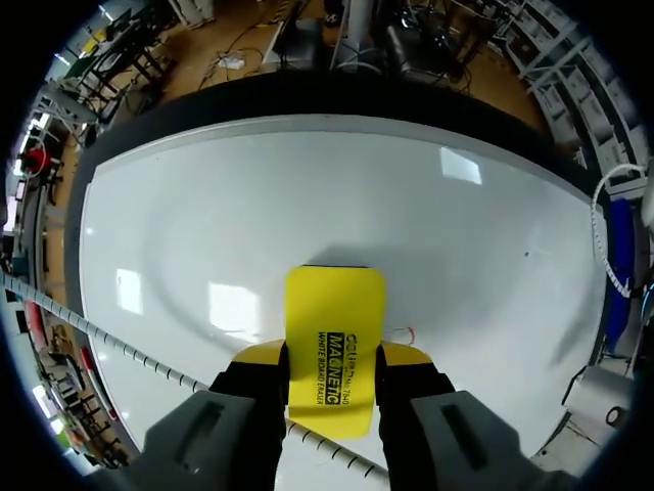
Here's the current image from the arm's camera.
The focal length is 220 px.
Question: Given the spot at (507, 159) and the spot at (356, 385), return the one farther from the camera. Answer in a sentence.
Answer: Between the spot at (507, 159) and the spot at (356, 385), the greater distance from the camera belongs to the spot at (507, 159).

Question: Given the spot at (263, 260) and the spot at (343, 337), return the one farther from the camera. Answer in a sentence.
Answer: Between the spot at (263, 260) and the spot at (343, 337), the greater distance from the camera belongs to the spot at (263, 260).

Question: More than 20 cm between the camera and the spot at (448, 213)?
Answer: no

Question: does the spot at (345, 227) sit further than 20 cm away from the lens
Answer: no

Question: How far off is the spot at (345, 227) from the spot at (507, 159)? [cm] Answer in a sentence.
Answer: The spot at (345, 227) lies at a distance from the spot at (507, 159) of about 17.0 cm.

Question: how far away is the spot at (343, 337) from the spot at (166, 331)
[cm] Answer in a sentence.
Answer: As the crow flies, the spot at (166, 331) to the spot at (343, 337) is 15.3 cm.

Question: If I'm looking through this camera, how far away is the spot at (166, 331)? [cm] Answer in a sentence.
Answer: The camera depth at the spot at (166, 331) is 13.2 cm.

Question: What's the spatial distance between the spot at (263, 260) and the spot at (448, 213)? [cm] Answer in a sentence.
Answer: The actual distance between the spot at (263, 260) and the spot at (448, 213) is close to 13.1 cm.

